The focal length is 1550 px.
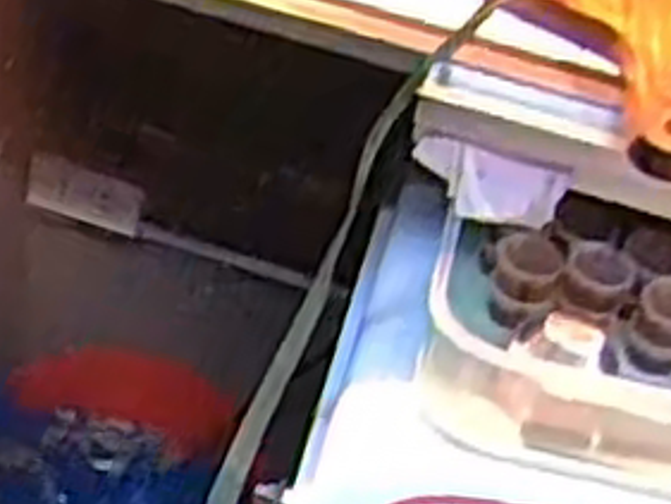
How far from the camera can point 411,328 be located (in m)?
1.071

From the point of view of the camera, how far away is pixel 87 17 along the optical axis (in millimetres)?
1102

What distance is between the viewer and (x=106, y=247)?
1.603 metres

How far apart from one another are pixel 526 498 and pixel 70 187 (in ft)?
2.284

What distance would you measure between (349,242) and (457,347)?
0.149 m

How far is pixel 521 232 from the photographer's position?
99.4 centimetres

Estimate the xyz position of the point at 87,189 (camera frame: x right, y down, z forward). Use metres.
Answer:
(-0.244, -0.061, 1.515)

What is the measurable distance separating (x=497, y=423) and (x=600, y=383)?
7.1 centimetres

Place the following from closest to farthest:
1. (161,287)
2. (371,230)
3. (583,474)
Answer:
(583,474)
(371,230)
(161,287)

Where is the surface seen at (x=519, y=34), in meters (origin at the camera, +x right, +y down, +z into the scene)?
(0.108, -0.128, 0.940)

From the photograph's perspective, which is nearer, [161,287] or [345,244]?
[345,244]

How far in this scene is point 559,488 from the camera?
93.2cm

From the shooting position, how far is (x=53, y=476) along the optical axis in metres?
1.560

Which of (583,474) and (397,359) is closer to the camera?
(583,474)

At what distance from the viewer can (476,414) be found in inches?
36.76

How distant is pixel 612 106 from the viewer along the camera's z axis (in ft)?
3.069

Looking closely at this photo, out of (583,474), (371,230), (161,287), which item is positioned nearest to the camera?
(583,474)

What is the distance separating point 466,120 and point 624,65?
0.097 m

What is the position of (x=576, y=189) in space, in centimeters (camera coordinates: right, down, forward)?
(14.5, -3.7, 95.4)

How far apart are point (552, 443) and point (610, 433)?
3.4 cm

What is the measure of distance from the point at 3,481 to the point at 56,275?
0.749ft

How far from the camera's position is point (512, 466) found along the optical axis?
37.06 inches
